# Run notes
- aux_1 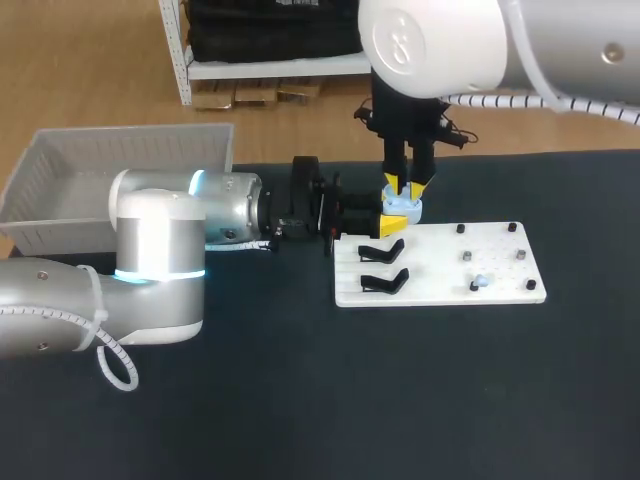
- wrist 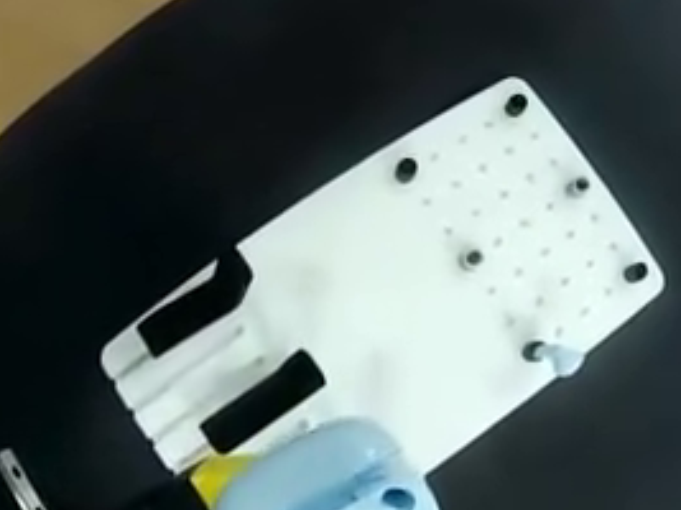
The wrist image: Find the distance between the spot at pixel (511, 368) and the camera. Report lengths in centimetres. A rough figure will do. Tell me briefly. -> Maybe 28 centimetres.
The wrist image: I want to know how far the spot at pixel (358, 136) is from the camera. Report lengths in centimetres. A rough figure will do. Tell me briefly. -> Looks like 31 centimetres.
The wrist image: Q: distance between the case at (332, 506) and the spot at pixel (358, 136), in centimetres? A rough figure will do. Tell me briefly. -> 23 centimetres
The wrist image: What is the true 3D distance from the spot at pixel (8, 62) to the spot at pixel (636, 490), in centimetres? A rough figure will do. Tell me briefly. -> 157 centimetres or so.
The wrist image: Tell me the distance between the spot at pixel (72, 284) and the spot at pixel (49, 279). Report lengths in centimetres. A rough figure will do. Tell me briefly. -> They're about 2 centimetres apart.
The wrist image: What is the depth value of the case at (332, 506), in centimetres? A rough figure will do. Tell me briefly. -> It's 12 centimetres away.
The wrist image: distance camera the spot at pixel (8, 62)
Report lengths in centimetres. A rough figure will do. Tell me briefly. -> 119 centimetres.
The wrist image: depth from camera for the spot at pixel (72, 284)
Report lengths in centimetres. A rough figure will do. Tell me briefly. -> Roughly 30 centimetres.
